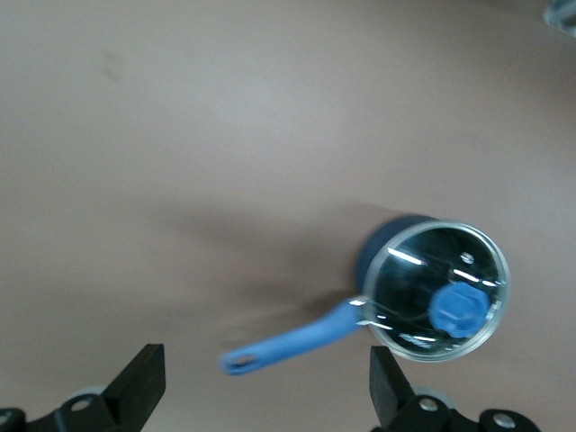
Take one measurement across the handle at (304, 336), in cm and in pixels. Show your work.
True size: about 16.4 cm
Opposite edges: (225, 372), (358, 312)
Size in pixels = sqrt((358 - 225)^2 + (372 - 312)^2) = 146 px
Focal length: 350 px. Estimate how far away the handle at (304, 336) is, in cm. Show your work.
Depth = focal length * true size / size in pixels = 350 * 16.4 / 146 = 39.3 cm
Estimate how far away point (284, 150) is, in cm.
44.7
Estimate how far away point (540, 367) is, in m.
0.538
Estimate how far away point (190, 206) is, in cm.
44.9
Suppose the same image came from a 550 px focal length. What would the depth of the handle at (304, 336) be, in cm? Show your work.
Depth = focal length * true size / size in pixels = 550 * 16.4 / 146 = 61.8 cm
